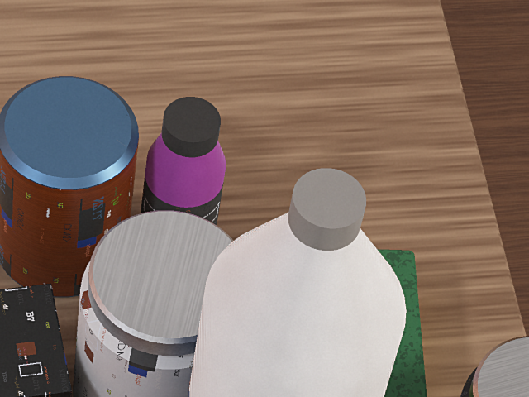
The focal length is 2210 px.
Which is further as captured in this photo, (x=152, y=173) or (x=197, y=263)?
(x=152, y=173)

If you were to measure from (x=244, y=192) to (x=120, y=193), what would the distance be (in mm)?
132

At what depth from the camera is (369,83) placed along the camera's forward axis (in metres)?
1.332

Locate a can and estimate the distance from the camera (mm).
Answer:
(63, 178), 1131 mm

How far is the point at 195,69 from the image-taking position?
132.4cm

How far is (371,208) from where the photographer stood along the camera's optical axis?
1278mm

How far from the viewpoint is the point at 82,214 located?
1.153 metres

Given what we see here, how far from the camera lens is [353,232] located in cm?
89.4

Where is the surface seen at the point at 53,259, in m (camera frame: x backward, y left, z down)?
(-1.185, 0.113, 0.033)

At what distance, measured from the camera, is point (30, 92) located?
1.161m

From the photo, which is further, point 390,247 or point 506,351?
point 390,247

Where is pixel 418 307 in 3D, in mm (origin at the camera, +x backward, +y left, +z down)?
(-1194, -83, 59)

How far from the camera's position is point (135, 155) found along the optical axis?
1157mm

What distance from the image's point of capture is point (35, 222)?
1161mm

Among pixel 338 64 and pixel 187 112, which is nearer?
pixel 187 112

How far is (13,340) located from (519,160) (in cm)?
118.6

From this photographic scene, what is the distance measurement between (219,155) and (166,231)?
0.255 feet

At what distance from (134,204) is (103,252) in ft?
0.558
